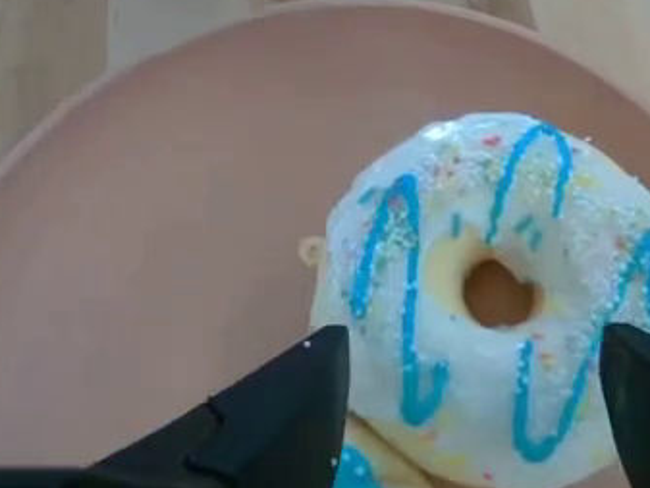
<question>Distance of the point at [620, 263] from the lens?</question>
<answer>The depth is 11.5 centimetres.</answer>
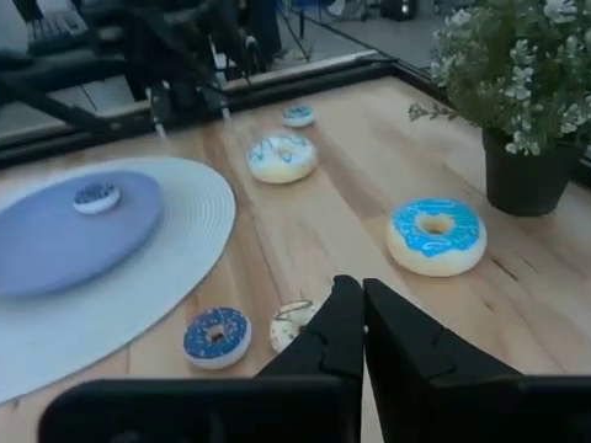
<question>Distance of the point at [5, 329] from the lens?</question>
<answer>The depth is 34.7 centimetres.</answer>
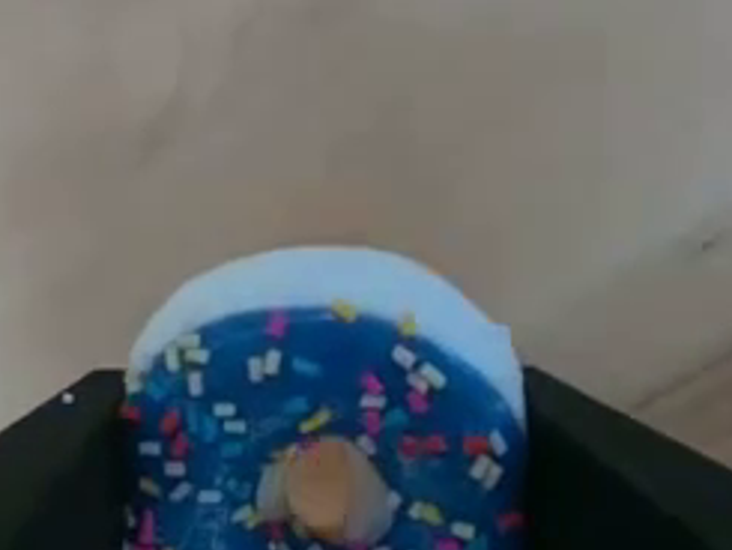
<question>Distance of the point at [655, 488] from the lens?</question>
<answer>The depth is 7.9 centimetres.</answer>
